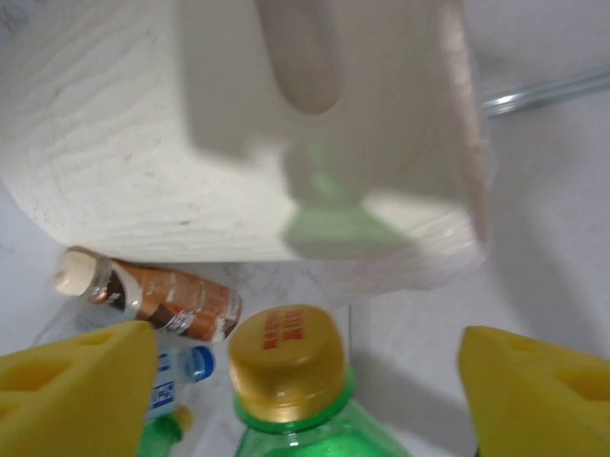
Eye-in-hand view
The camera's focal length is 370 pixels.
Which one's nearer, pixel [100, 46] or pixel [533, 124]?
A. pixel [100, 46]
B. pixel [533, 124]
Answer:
A. pixel [100, 46]
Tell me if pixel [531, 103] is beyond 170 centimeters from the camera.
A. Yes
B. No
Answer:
B. No
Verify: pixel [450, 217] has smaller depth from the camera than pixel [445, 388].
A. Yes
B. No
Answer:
A. Yes
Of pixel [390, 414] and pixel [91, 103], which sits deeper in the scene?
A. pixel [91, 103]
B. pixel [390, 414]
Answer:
B. pixel [390, 414]
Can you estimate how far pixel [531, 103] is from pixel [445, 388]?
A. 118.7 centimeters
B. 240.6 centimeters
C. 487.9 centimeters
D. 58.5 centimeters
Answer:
D. 58.5 centimeters
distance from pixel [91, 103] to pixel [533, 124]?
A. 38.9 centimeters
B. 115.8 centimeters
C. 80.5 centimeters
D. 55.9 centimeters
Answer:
C. 80.5 centimeters
